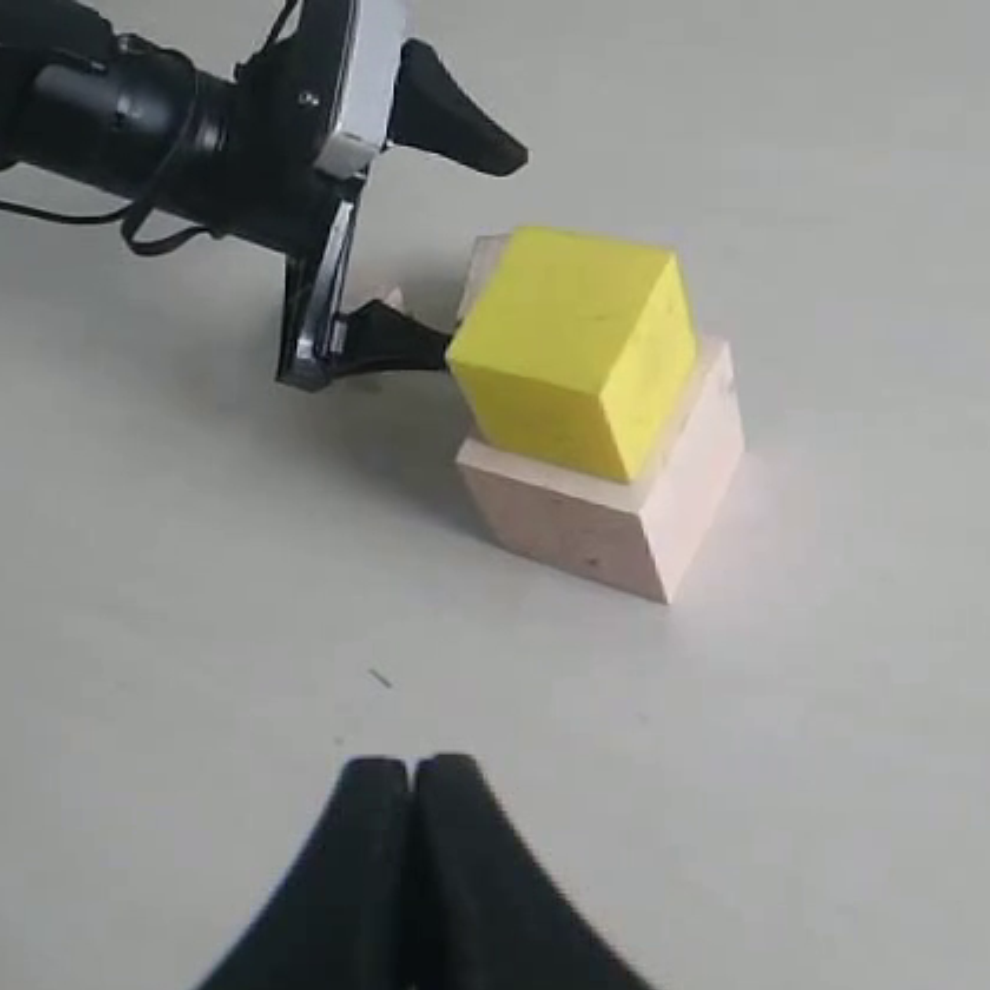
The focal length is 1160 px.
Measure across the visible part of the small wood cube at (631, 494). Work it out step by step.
Real span ≈ 10.8 cm
Edge pixels: (507, 548), (743, 447)
Span in pixels = √((743 − 507)² + (548 − 447)²) = 257 px
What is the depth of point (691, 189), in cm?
58.5
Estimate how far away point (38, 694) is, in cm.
56.7
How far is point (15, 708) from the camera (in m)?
0.568
